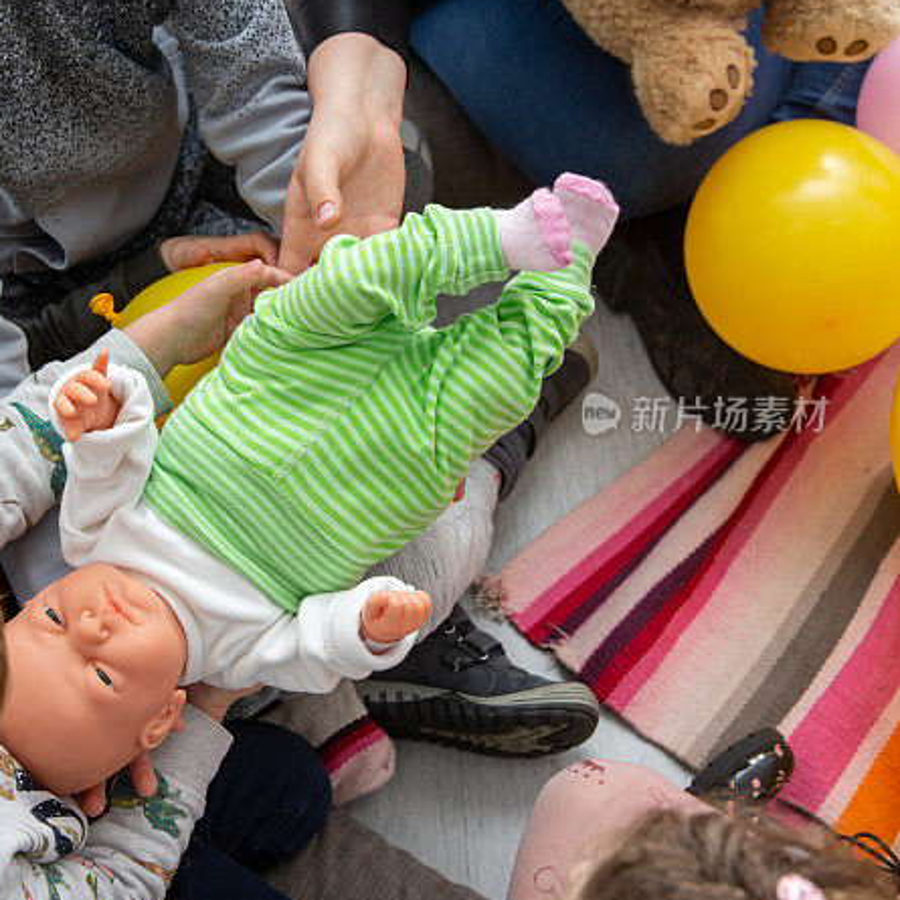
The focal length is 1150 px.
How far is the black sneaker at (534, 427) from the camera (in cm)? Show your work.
Edges: (592, 344), (497, 474)
Actual span across the view ≈ 17.4 cm
Span in the image = sqrt((592 - 497)^2 + (474 - 344)^2) = 161 px
Depth = focal length * actual span / span in the image = 1150 * 17.4 / 161 = 124.3 cm
